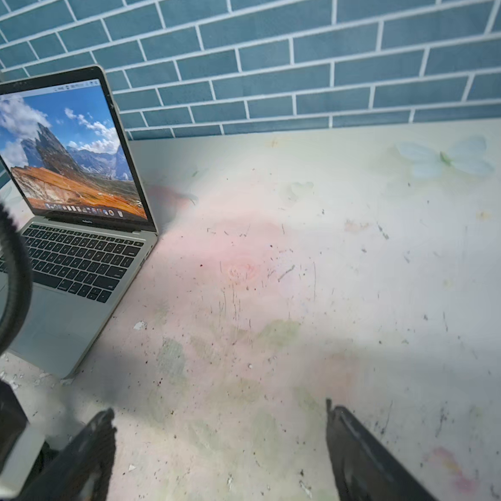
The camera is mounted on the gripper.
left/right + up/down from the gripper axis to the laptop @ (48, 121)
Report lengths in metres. Go 0.225 m left and 0.066 m up.
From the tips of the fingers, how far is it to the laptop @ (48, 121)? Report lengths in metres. Around 0.426 m to the laptop @ (48, 121).
